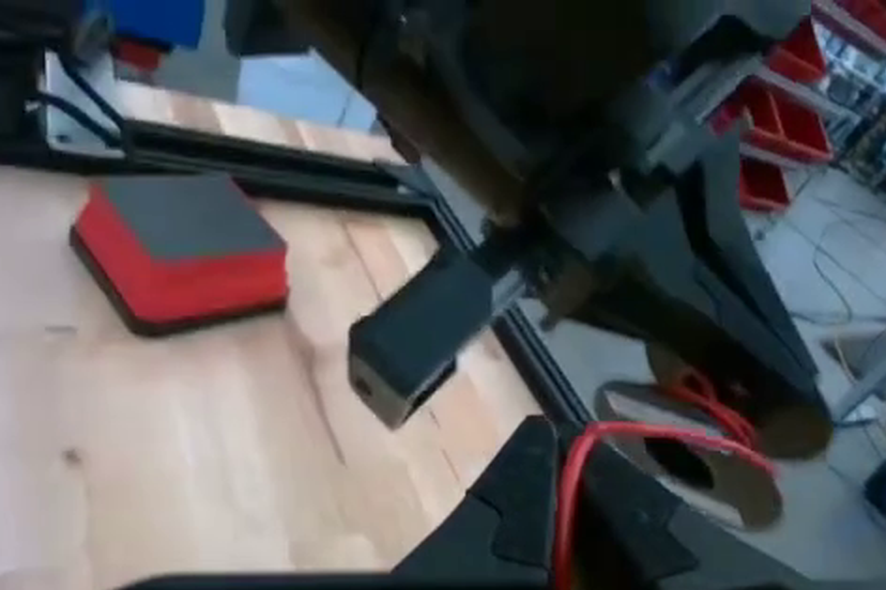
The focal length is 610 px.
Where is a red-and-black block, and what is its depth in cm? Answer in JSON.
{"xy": [181, 250], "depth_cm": 37.7}
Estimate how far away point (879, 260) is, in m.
4.72
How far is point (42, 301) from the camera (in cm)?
36.7
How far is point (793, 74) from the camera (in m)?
2.78
